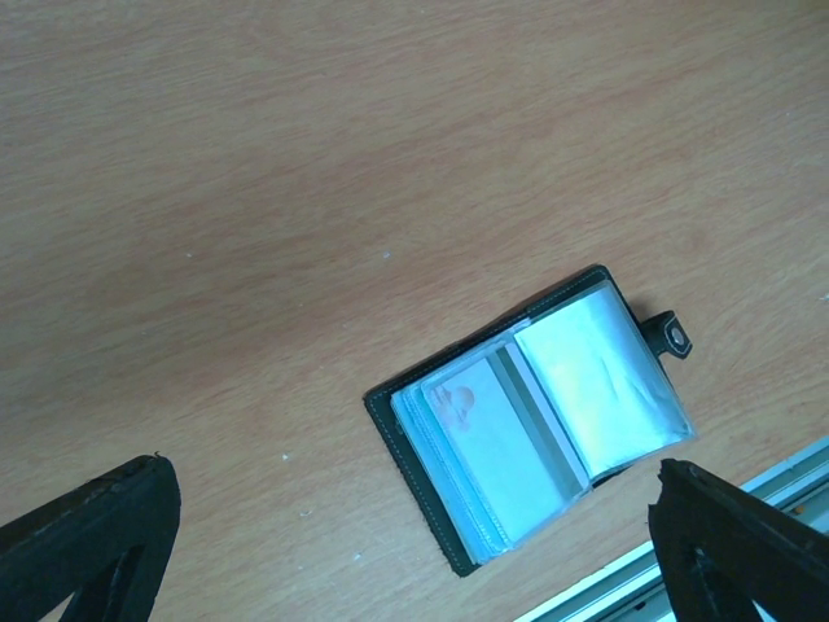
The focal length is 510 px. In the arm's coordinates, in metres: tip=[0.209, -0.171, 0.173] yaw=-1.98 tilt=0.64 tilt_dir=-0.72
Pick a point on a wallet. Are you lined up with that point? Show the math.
Wallet: at (534, 408)
Spot straight below the gripper: (343, 422)
Offset right in the picture ≈ 0.097 m
Offset up in the picture ≈ 0.007 m
Picture right, in the arm's axes = (cos(yaw), sin(yaw)) = (cos(-1.98), sin(-1.98)) = (-0.398, -0.917)
Picture up, in the arm's axes = (-sin(yaw), cos(yaw)) = (0.917, -0.398)
Move = offset right * picture right + offset up * picture up = 0.097 * (-0.398, -0.917) + 0.007 * (0.917, -0.398) = (-0.032, -0.092) m
New position = tip + move = (0.209, -0.171) + (-0.032, -0.092) = (0.177, -0.263) m
Length of the move = sqrt((-0.032)^2 + (-0.092)^2) = 0.097 m
Lined up (within 0.02 m)? 0.097 >= 0.02, so no
